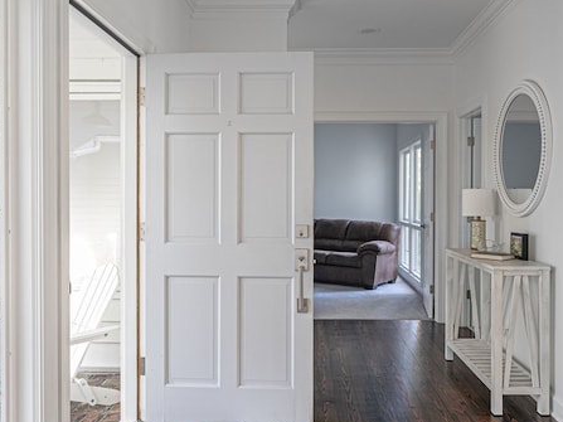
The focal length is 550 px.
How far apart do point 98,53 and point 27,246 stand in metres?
2.31

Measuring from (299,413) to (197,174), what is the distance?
1373 millimetres

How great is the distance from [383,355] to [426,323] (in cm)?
126

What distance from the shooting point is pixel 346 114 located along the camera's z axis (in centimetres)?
524

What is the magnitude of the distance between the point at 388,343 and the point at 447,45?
2753 millimetres

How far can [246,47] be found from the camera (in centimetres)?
394

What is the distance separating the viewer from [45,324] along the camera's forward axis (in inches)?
72.7

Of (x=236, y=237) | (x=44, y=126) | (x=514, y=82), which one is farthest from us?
(x=514, y=82)

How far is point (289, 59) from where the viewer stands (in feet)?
9.31

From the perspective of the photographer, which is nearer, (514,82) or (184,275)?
(184,275)

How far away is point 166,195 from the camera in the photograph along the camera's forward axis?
2917 millimetres

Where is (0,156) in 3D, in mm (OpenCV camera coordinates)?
(-897, -174, 1771)

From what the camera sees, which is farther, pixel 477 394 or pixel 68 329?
pixel 477 394

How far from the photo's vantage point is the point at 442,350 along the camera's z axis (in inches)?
172

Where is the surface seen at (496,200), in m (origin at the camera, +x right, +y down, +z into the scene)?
(1.61, -0.08, 4.04)

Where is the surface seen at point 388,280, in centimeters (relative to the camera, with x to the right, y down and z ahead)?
(153, 99, 777)

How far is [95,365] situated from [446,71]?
13.1 ft

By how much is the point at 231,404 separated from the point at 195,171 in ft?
4.11

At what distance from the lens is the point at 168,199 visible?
2921 millimetres

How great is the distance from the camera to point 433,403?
3242 mm

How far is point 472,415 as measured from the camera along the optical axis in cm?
306

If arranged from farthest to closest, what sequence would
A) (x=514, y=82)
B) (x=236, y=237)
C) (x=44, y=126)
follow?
(x=514, y=82) > (x=236, y=237) > (x=44, y=126)

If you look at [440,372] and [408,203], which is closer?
[440,372]
